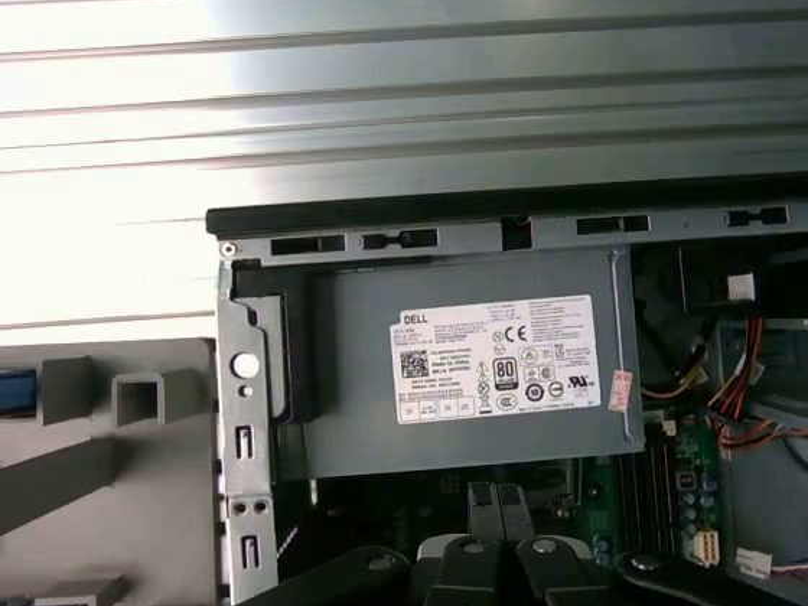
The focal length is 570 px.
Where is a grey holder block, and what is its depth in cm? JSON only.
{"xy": [168, 397], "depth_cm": 32.9}
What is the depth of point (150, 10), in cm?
37.8
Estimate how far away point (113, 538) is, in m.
0.36
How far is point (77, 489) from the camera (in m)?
0.33
